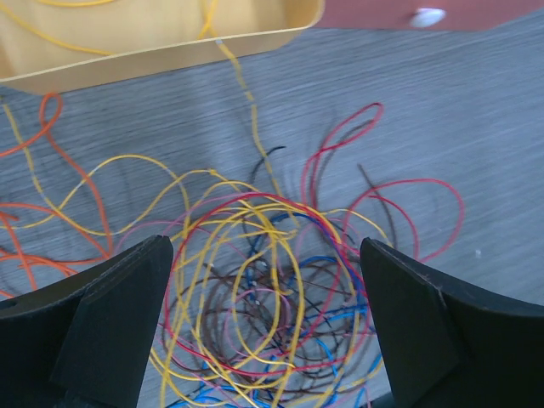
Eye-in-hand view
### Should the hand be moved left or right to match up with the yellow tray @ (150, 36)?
left

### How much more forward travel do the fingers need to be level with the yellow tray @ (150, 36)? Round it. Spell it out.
fourteen centimetres

